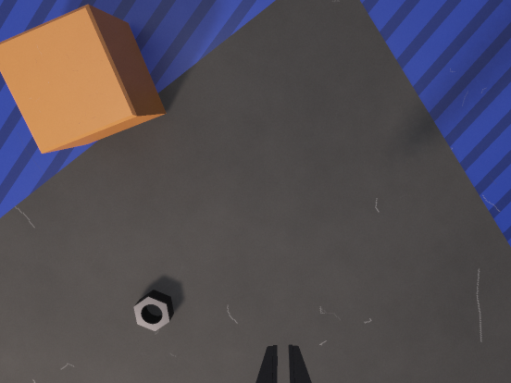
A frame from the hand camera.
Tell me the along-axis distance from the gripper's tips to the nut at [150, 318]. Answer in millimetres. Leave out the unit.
74
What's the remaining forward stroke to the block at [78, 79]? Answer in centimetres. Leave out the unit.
2.9
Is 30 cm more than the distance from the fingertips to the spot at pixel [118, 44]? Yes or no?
Yes.
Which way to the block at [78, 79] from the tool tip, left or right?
left
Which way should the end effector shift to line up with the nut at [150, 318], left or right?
left
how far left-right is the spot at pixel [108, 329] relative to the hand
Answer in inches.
left by 4.2
